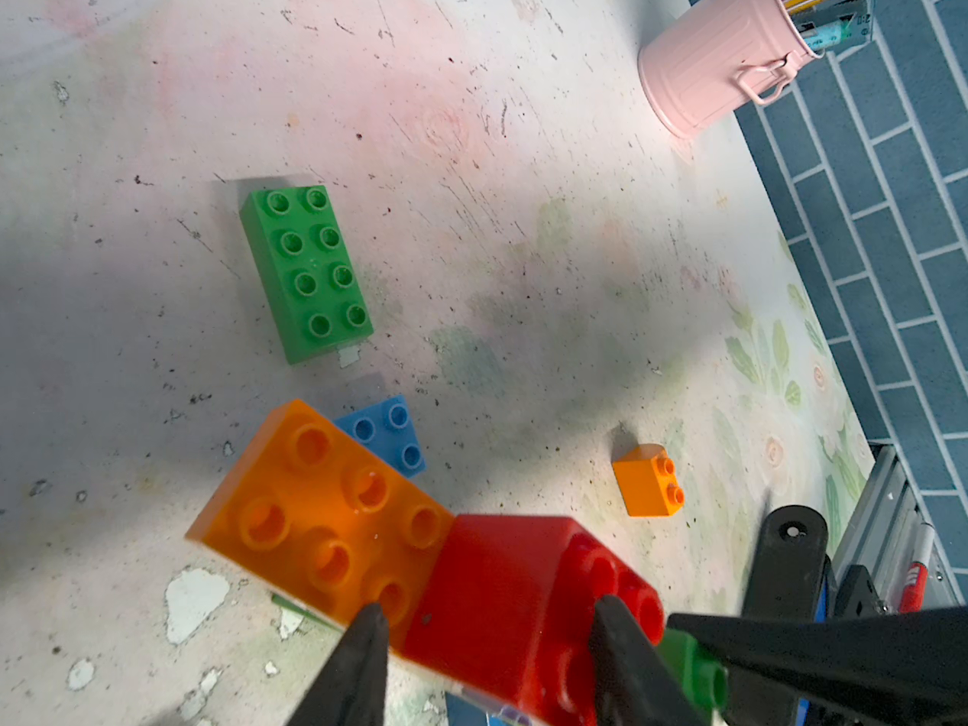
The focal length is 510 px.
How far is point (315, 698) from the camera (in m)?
0.070
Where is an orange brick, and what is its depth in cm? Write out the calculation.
Location: (314, 513)
Opposite edges: (236, 464), (429, 575)
Apparent span = √((429 − 236)² + (575 − 464)²) = 223 px
Actual span ≈ 4.6 cm
Depth = focal length × actual span ÷ apparent span = 510 × 4.6 ÷ 223 = 10.5 cm
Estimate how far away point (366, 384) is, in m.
0.228
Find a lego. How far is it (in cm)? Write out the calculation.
Location: (299, 248)
Opposite edges: (277, 189), (332, 349)
Apparent span = √((332 − 277)² + (349 − 189)²) = 169 px
Actual span ≈ 6.3 cm
Depth = focal length × actual span ÷ apparent span = 510 × 6.3 ÷ 169 = 19.0 cm
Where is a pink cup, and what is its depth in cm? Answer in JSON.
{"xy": [731, 50], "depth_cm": 40.6}
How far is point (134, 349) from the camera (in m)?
0.179
